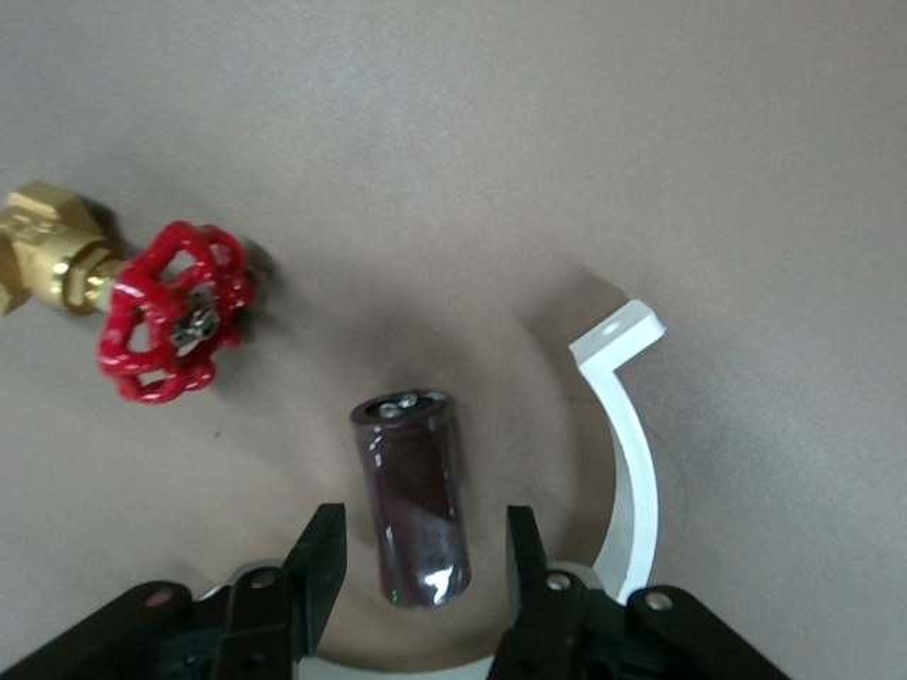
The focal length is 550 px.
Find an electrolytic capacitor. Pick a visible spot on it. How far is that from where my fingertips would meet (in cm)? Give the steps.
Where the fingertips would meet: pixel (423, 553), depth ≈ 16.4 cm
Electrolytic capacitor: pixel (414, 495), depth ≈ 16.0 cm
Ahead = object depth - fingertip depth = 16.0 - 16.4 = -0.4 cm
Right of the fingertips ≈ -0.2 cm
Down from the fingertips ≈ -1.9 cm
Straight-line distance = sqrt(ahead^2 + right^2 + down^2) = sqrt((-0.4)^2 + (-0.2)^2 + (-1.9)^2) = 2.0 cm
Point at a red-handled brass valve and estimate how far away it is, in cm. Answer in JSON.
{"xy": [159, 329], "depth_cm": 13.2}
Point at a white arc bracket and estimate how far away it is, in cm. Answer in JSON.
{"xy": [628, 439], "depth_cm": 15.6}
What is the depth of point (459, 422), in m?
0.182
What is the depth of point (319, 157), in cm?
16.5
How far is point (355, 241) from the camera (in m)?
0.170
